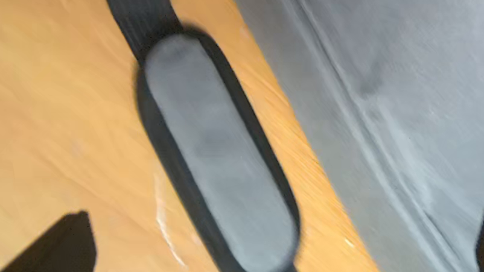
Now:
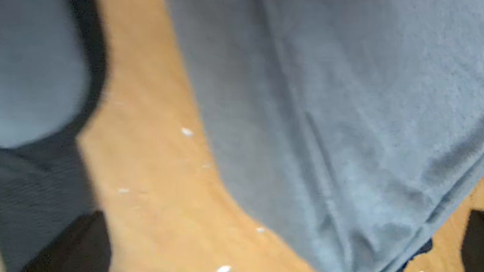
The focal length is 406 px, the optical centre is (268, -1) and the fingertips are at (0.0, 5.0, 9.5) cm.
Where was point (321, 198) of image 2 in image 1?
[450, 265]
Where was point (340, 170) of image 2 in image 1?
[455, 244]
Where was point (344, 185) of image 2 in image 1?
[461, 252]
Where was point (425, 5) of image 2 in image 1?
[474, 121]
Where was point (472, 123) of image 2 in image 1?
out of view
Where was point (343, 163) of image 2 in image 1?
[456, 238]
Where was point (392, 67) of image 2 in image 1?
[466, 167]
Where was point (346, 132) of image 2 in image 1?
[452, 218]
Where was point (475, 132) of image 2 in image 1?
out of view
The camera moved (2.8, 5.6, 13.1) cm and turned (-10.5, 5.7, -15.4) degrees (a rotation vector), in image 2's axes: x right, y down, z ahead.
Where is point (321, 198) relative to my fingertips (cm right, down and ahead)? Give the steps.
Same point in image 1: (450, 265)
Lens distortion: small, but non-square pixels can throw off triangulation
Depth ≈ 15.2 cm
Right of the camera ≈ 2.0 cm
Down from the camera ≈ 7.0 cm
From the fingertips = (right, down, depth) − fingertips = (2.0, 7.0, 15.2) − (0.0, 5.0, 9.5) = (2.0, 2.0, 5.7) cm
If I closed now, would that point be between the fingertips? no
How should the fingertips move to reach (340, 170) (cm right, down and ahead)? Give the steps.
Same point in image 1: (455, 244)
Lens distortion: small
Without the rotation = (455, 244) rotated by (10.5, -5.7, 15.4) degrees = (341, 176)
Disparity in y = 176 − 170 = 6 px, too small to triangulate
Depth ≈ 15.8 cm
Right of the camera ≈ 2.8 cm
Down from the camera ≈ 6.3 cm
From the fingertips = (right, down, depth) − fingertips = (2.8, 6.3, 15.8) − (0.0, 5.0, 9.5) = (2.8, 1.3, 6.3) cm
If I closed now, would that point be between the fingertips? no
